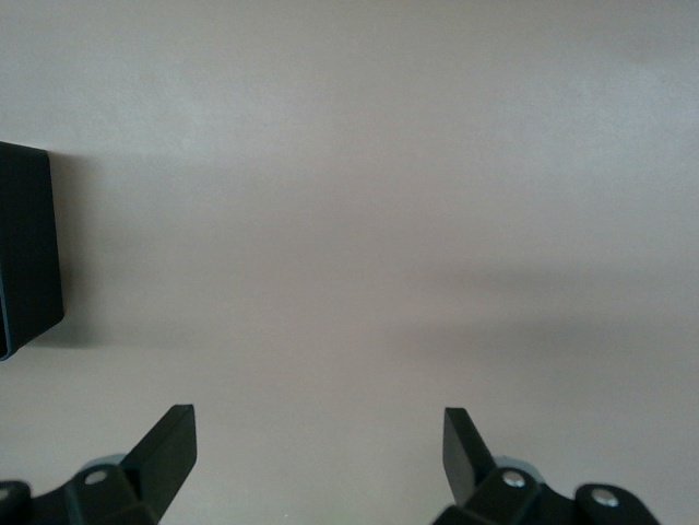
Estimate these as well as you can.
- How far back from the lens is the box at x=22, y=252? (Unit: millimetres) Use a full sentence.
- The z-distance from the camera to the box at x=22, y=252 is 467 mm.
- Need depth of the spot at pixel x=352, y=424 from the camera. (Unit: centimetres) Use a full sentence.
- In this image, the depth of the spot at pixel x=352, y=424 is roughly 58.0 cm.
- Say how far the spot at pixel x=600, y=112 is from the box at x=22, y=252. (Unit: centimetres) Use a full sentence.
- In the real scene, the spot at pixel x=600, y=112 and the box at x=22, y=252 are separated by 68.4 cm, point to point.
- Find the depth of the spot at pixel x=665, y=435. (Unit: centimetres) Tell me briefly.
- The depth of the spot at pixel x=665, y=435 is 57.8 cm.
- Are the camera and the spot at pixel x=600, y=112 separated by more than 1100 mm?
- No.
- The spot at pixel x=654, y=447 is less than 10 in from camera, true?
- No.
